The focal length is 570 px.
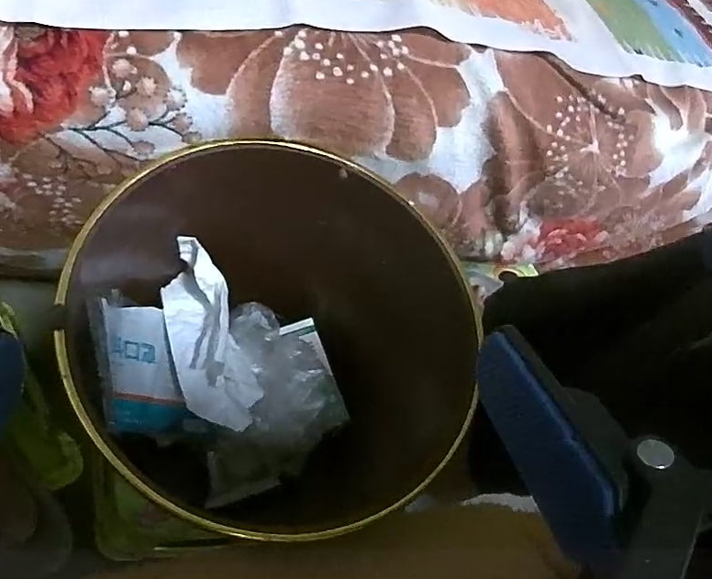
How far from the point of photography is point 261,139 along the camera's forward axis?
0.35 meters

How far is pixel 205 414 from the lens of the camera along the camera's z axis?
0.37 metres

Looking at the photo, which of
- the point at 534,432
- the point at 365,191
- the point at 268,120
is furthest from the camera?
the point at 365,191

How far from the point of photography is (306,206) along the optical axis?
40.0cm

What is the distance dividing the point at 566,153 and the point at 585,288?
11.7cm

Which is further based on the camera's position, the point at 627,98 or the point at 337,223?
the point at 627,98

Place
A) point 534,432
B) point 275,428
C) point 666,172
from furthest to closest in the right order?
point 666,172 → point 275,428 → point 534,432

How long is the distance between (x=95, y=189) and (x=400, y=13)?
0.24m

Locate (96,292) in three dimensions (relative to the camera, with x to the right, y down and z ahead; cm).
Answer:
(-16.0, 0.6, 32.6)

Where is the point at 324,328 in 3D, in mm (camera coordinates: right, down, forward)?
(-27, 35, 496)

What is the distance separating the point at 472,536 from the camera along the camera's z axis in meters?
0.33

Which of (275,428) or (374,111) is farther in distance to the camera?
(275,428)

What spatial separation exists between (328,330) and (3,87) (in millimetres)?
327

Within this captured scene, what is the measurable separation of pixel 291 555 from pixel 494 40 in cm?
38.0

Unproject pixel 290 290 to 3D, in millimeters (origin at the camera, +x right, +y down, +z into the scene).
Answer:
(-55, 1, 471)

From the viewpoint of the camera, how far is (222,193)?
37.2cm

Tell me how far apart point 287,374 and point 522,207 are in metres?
0.25

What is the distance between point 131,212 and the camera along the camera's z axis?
1.067 feet

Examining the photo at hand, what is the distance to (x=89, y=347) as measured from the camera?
28.9 centimetres

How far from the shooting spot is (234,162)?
0.35 m

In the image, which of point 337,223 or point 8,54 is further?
point 337,223

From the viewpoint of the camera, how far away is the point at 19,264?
42.1cm

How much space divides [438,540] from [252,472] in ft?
0.65
